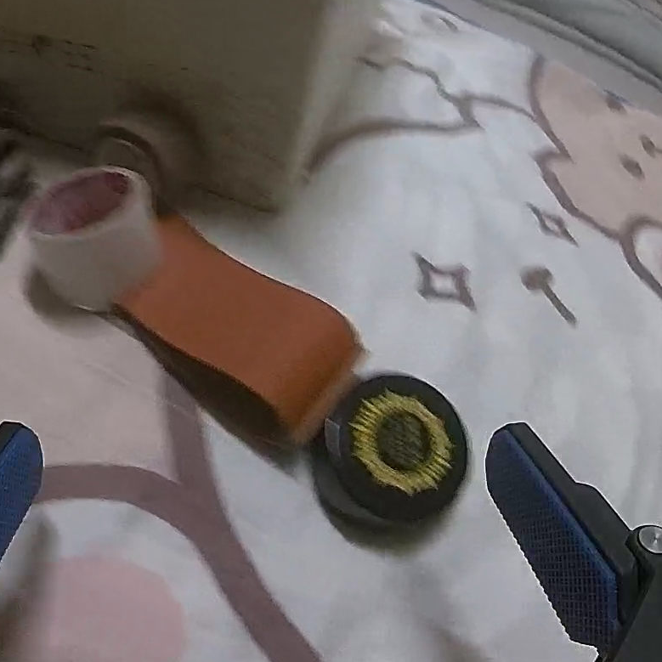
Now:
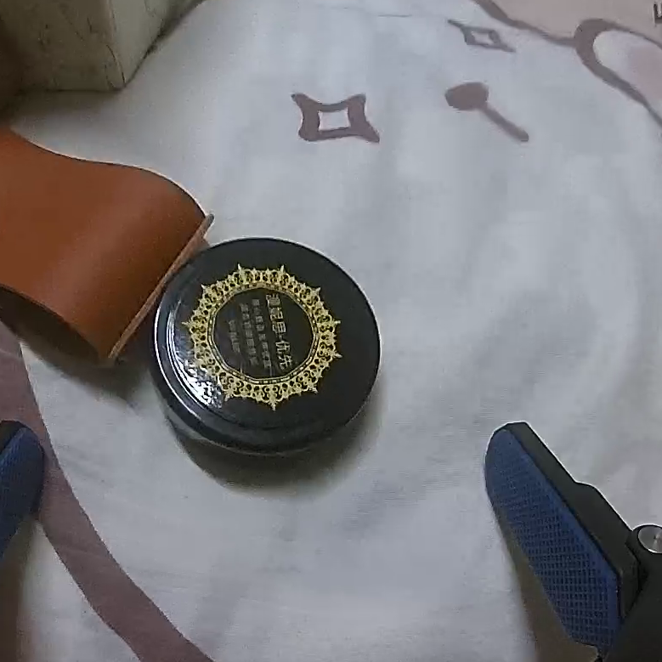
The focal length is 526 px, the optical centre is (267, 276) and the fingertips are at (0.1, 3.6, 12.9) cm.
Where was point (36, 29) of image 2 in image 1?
[224, 141]
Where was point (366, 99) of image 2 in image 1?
[468, 271]
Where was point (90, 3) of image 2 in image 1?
[281, 139]
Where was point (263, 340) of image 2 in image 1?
[401, 445]
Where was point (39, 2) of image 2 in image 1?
[236, 121]
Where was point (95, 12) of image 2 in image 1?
[283, 147]
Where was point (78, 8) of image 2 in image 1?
[269, 139]
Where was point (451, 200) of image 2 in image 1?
[520, 363]
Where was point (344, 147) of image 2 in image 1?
[450, 308]
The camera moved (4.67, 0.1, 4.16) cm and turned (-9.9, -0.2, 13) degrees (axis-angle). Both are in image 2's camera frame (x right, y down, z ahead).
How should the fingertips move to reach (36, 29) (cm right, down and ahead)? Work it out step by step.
In image 1: (224, 141)
Lens distortion: too large to triangulate
Depth ≈ 15.0 cm
Right of the camera ≈ -7.8 cm
Down from the camera ≈ -8.3 cm
From the fingertips = (right, down, depth) − fingertips = (-7.8, -8.3, 15.0) − (0.1, 3.6, 12.9) = (-7.9, -11.9, 2.1) cm
Between the fingers? no
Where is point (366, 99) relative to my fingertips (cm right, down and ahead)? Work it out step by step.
In image 1: (468, 271)
Lens distortion: too large to triangulate
Depth ≈ 17.0 cm
Right of the camera ≈ 3.4 cm
Down from the camera ≈ -6.0 cm
From the fingertips = (right, down, depth) − fingertips = (3.4, -6.0, 17.0) − (0.1, 3.6, 12.9) = (3.3, -9.6, 4.1) cm
Between the fingers? no
